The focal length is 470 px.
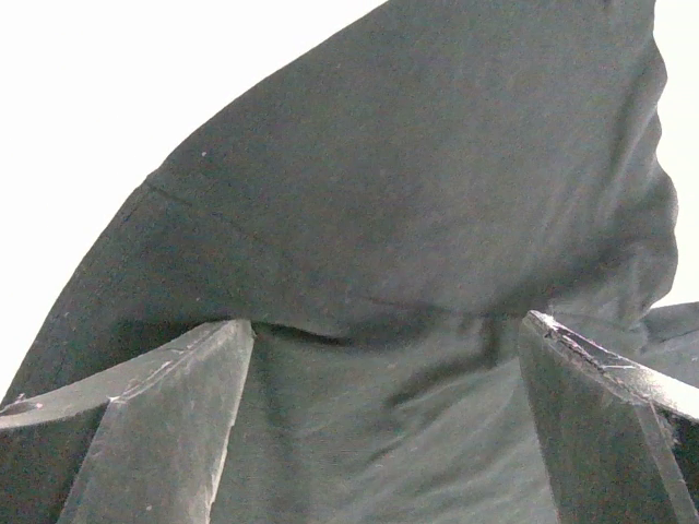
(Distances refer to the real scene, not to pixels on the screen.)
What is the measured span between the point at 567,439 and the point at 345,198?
0.315 ft

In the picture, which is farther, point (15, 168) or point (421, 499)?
point (421, 499)

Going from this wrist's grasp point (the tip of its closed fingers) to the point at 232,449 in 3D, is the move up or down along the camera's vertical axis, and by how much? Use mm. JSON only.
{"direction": "down", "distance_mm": 46}

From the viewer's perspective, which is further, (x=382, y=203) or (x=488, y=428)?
(x=488, y=428)

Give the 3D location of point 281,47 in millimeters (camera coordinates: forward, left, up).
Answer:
(145, 21, 65)

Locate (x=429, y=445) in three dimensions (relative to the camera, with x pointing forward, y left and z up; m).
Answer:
(0.204, -0.035, -0.081)

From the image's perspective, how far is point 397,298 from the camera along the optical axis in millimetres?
177

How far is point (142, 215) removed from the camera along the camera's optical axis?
13.6 cm

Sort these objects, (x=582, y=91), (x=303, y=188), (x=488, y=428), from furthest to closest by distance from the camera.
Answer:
(x=488, y=428), (x=582, y=91), (x=303, y=188)

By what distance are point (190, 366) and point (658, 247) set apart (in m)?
0.23

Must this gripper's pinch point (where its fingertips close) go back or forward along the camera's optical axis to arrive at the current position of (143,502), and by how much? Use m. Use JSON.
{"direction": "back", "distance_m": 0.060}

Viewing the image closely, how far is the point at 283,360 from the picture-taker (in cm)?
16.6

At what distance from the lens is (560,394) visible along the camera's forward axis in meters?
0.11

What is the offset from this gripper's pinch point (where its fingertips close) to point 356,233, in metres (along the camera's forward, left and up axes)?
(0.014, 0.007, 0.029)

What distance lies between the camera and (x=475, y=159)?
171 millimetres

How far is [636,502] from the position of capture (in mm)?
76

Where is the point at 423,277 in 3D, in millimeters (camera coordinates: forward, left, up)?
(178, -28, -6)

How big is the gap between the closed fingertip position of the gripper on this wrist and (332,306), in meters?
0.02

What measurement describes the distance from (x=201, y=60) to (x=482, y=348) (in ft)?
0.49

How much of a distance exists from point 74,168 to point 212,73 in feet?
0.15

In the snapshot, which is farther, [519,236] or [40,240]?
[519,236]

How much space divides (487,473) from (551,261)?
4.26 inches

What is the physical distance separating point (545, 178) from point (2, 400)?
0.646 feet

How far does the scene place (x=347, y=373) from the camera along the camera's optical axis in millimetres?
175

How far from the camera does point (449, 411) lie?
0.20 meters

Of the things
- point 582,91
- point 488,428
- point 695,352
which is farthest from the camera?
point 695,352

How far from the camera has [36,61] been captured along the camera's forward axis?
121mm
